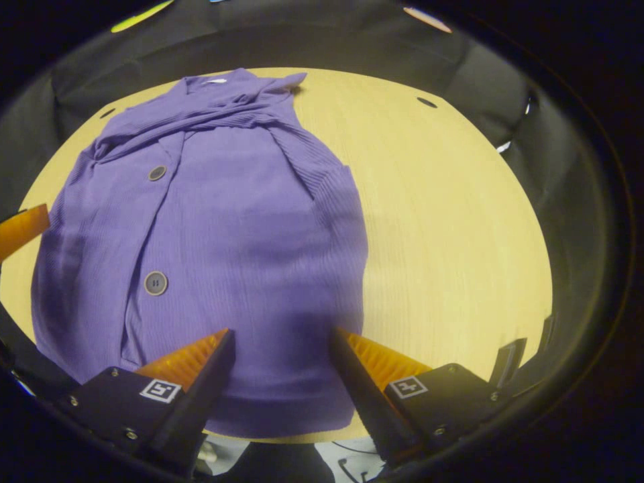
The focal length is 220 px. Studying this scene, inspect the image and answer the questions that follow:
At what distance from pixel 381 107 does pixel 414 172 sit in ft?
0.601

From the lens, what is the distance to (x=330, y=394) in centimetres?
11.7

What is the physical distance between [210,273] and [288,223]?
0.242ft

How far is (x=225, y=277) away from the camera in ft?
0.461

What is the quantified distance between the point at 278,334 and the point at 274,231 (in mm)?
86

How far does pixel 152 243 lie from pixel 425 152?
13.23 inches

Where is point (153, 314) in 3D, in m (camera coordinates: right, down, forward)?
(-0.125, 0.064, 0.116)

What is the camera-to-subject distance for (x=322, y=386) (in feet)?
0.393

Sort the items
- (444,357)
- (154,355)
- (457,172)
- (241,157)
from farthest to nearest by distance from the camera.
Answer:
1. (457,172)
2. (241,157)
3. (444,357)
4. (154,355)

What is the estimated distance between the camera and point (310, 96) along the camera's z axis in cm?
28.4

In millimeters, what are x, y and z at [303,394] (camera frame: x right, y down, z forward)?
(-7, 122, 115)

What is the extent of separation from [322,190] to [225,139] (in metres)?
0.141

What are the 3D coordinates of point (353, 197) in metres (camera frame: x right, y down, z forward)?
(0.025, -0.039, 0.163)

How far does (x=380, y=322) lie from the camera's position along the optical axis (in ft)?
0.479

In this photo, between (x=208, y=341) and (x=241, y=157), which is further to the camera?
(x=241, y=157)

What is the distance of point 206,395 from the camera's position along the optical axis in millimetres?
65

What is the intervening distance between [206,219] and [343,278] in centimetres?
12.2

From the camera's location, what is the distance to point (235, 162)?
18.8 cm

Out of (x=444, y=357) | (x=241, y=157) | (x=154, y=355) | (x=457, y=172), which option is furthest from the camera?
(x=457, y=172)

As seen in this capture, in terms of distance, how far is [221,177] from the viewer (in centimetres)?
17.9

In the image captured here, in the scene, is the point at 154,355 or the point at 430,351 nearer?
the point at 154,355

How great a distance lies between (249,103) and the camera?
215 millimetres

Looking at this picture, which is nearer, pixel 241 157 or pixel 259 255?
pixel 259 255
